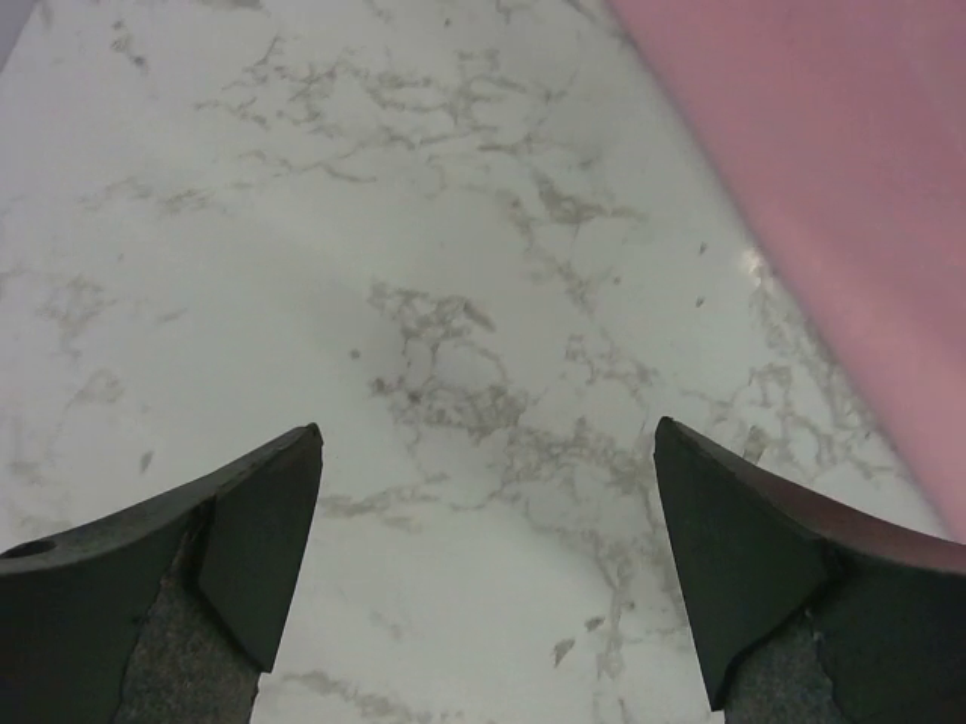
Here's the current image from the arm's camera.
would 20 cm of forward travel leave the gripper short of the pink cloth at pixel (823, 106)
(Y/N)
N.
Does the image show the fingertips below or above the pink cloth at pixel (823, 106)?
Below.
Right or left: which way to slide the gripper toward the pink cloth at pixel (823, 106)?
Right.
